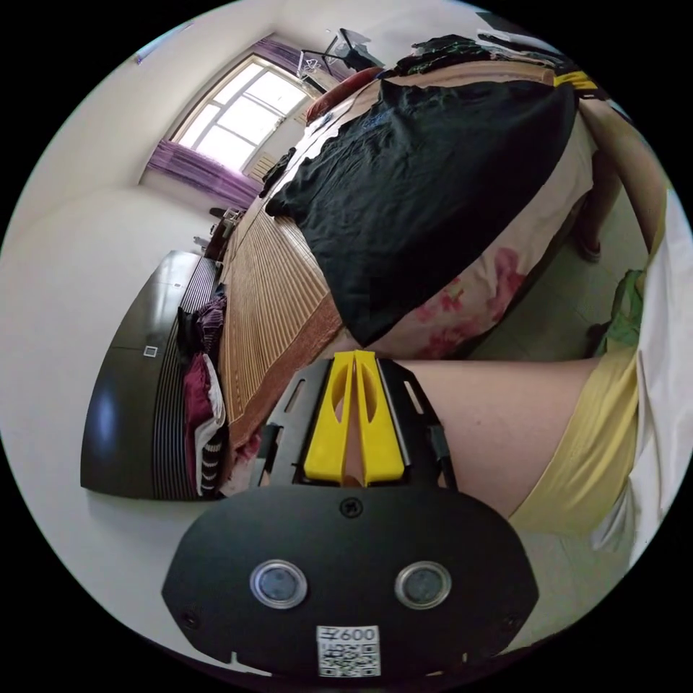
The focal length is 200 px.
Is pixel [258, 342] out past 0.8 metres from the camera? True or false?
false
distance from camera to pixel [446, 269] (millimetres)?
approximately 202 millimetres
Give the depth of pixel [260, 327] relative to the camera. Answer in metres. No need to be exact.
approximately 0.42 metres
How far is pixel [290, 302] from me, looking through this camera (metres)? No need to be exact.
approximately 0.36 metres
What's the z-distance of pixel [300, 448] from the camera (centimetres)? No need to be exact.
approximately 7 centimetres
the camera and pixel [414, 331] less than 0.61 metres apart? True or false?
true
